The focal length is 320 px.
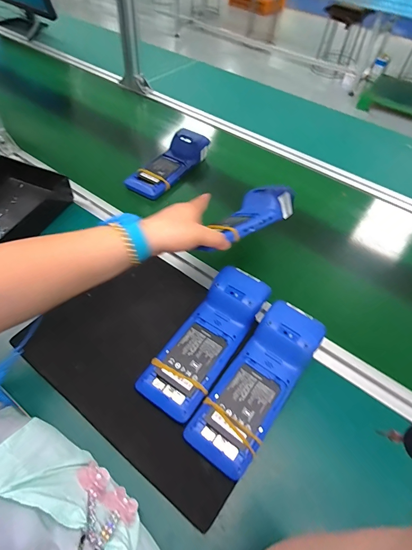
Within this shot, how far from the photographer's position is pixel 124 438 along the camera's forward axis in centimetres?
38.7

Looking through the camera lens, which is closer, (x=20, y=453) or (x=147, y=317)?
(x=20, y=453)

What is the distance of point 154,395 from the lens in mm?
399

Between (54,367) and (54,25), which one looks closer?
(54,367)

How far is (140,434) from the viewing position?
389mm

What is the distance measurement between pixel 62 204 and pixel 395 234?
657 millimetres

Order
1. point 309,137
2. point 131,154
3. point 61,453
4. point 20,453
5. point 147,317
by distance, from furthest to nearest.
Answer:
point 131,154 > point 309,137 > point 147,317 > point 61,453 > point 20,453

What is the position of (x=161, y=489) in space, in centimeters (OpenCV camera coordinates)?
(-4.9, 23.6, 35.7)

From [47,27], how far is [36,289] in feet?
4.60

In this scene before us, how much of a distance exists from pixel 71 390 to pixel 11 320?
0.12 m

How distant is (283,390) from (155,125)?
0.93 m

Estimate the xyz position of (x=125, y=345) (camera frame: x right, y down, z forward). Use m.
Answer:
(-0.115, 0.101, 0.466)

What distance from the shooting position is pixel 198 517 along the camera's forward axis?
1.136 ft

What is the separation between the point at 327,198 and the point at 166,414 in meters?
0.58

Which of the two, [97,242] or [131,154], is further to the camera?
[131,154]

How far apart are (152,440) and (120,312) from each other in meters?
0.19

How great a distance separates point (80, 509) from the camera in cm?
28.2

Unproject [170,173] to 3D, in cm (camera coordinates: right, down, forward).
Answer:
(-7.7, -22.2, 70.8)

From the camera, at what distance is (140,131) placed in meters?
1.08

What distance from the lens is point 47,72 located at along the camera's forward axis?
1183 millimetres

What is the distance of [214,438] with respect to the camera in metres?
0.38

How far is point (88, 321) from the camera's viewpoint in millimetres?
476

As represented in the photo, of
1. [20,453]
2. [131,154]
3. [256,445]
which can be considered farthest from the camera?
[131,154]
